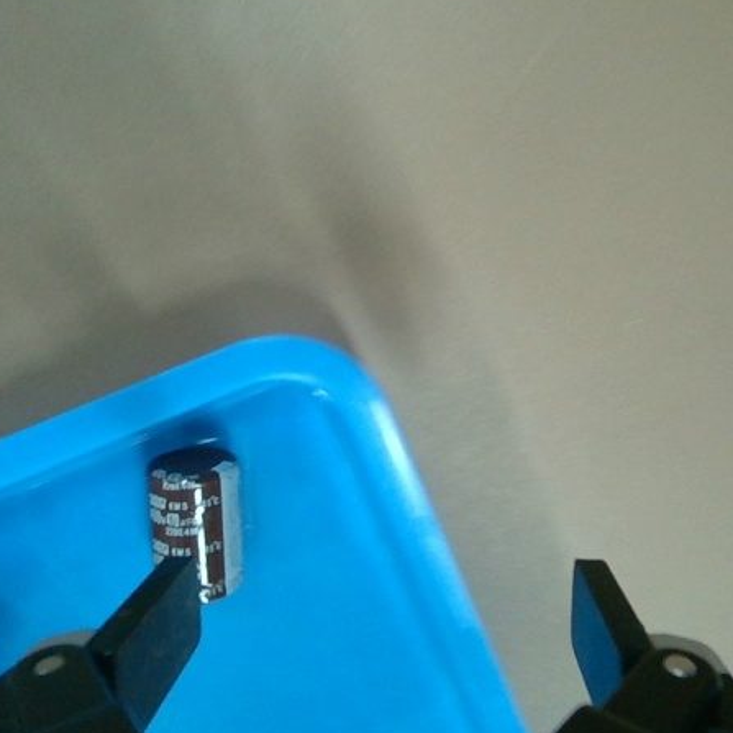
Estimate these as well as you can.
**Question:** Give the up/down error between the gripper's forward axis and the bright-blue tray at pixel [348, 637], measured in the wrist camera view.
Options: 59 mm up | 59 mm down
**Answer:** 59 mm down

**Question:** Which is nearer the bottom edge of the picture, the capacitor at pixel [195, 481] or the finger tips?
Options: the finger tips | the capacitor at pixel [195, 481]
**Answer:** the finger tips

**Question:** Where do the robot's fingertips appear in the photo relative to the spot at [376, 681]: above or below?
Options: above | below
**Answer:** above

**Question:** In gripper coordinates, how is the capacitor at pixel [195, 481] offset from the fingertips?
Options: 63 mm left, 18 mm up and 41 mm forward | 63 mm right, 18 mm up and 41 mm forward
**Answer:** 63 mm left, 18 mm up and 41 mm forward

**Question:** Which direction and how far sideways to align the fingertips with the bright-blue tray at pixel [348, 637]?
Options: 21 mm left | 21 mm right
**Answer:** 21 mm left

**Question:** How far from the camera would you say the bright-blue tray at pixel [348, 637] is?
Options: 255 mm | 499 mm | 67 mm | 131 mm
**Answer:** 255 mm

